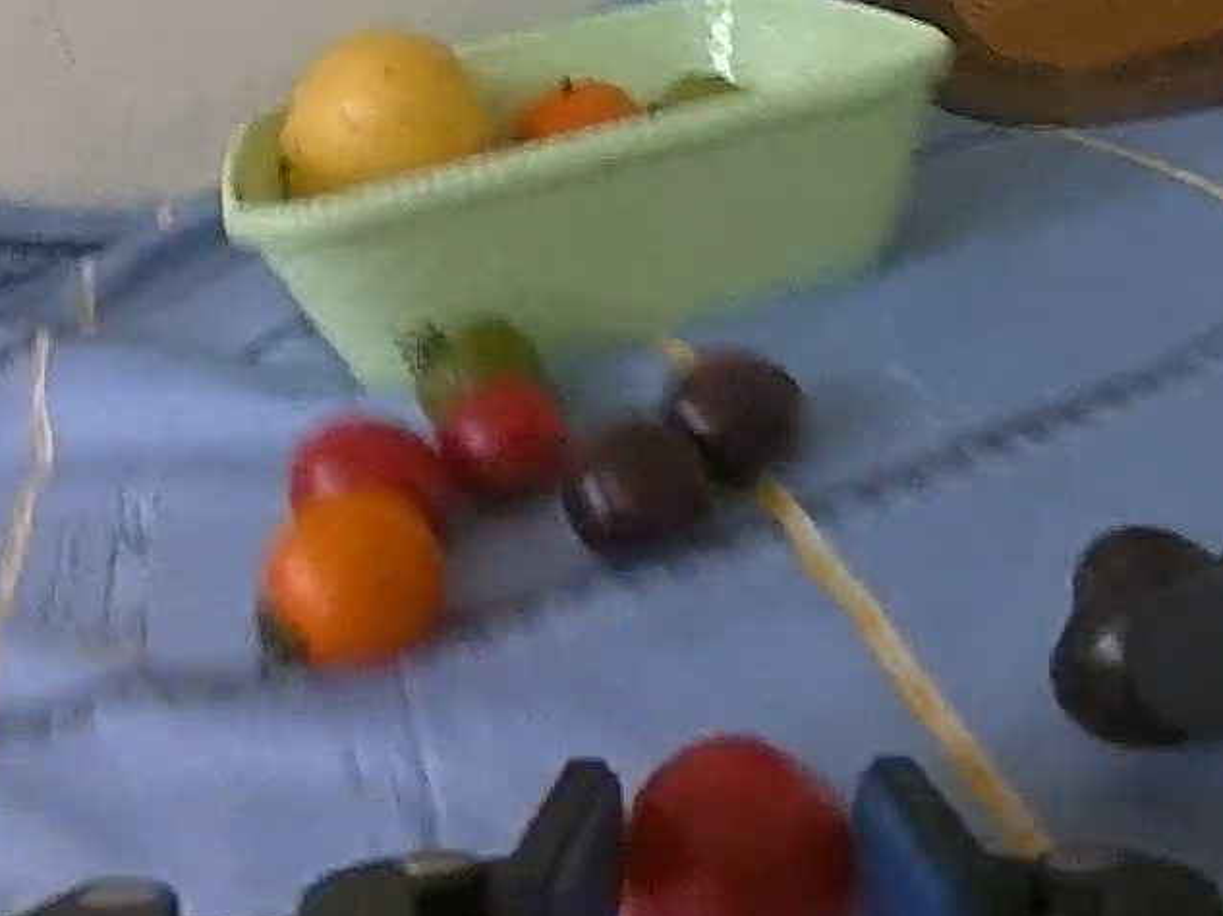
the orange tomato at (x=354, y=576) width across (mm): 31
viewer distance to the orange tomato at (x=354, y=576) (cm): 23.1
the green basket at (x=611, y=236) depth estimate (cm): 31.2
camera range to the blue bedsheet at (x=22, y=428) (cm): 34.1
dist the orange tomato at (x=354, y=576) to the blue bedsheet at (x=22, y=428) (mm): 169
